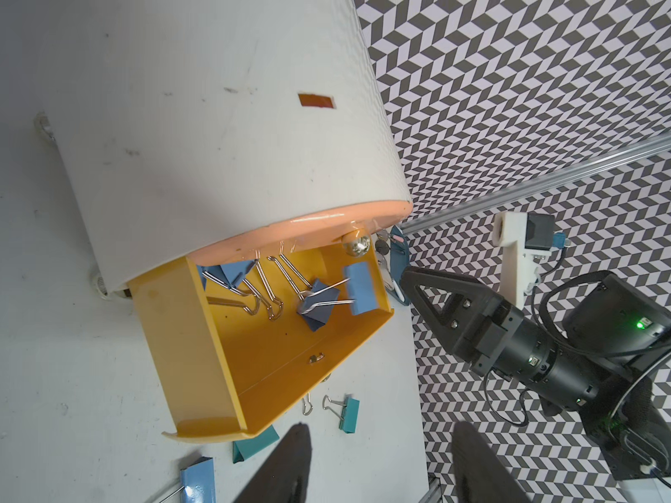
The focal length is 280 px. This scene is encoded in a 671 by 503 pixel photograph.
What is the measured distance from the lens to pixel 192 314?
0.167m

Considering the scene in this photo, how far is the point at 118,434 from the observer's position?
25.7 centimetres

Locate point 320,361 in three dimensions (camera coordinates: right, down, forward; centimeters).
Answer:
(-1.2, 9.6, 25.7)

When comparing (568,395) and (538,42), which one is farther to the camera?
(538,42)

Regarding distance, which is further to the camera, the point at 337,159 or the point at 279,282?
the point at 279,282

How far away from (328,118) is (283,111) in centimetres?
2.6

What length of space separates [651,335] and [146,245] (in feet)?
1.195

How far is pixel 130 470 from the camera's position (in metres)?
0.257

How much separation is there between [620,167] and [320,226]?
91.3 cm

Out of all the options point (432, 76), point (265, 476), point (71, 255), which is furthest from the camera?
point (432, 76)

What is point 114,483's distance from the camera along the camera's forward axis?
24.6 cm

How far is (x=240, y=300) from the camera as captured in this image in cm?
27.0

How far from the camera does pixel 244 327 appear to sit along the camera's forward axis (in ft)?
0.869

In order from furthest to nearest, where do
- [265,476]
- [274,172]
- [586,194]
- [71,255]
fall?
[586,194]
[71,255]
[274,172]
[265,476]

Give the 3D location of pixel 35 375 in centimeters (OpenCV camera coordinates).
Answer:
(-22.2, 8.7, 23.1)

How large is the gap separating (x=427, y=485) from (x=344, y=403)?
17.21 inches

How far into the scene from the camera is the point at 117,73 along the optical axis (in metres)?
0.159

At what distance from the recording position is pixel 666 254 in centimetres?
57.6

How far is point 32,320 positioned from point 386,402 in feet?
1.906

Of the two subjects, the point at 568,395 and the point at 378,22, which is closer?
the point at 568,395

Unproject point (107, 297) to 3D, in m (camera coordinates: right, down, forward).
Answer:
(-0.204, 0.040, 0.276)

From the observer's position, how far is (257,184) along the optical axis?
0.496 feet

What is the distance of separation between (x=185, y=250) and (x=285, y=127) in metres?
0.080
